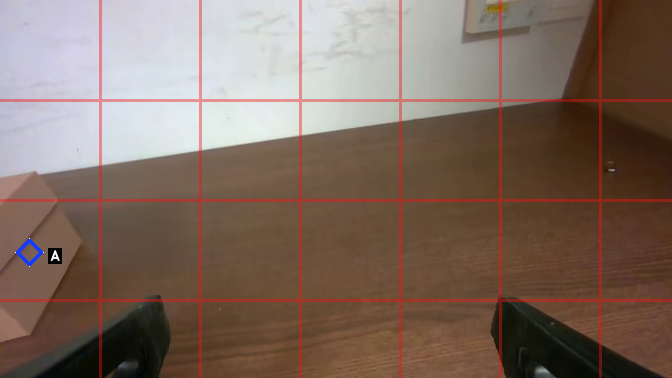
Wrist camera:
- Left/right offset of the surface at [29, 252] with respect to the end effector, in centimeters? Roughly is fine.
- 29 cm to the left.
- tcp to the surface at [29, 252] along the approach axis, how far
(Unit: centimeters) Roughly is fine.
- 20 cm.
